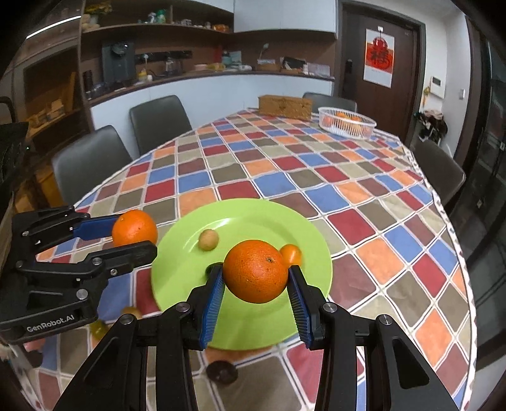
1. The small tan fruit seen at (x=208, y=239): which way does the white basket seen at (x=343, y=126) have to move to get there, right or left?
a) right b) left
b
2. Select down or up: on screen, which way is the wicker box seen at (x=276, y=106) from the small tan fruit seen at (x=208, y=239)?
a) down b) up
b
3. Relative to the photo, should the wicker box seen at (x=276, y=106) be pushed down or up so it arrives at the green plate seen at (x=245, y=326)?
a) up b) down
b
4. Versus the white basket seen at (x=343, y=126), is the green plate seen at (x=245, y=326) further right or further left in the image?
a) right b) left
b
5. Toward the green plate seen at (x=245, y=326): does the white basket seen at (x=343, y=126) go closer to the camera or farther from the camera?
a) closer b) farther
a
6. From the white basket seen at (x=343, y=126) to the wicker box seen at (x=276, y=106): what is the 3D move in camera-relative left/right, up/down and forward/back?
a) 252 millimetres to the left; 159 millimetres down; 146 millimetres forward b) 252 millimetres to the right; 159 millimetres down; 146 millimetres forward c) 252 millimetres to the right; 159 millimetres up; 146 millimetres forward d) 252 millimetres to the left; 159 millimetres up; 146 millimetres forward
d
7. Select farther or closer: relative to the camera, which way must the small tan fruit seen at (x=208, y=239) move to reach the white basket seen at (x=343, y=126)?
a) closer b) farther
b
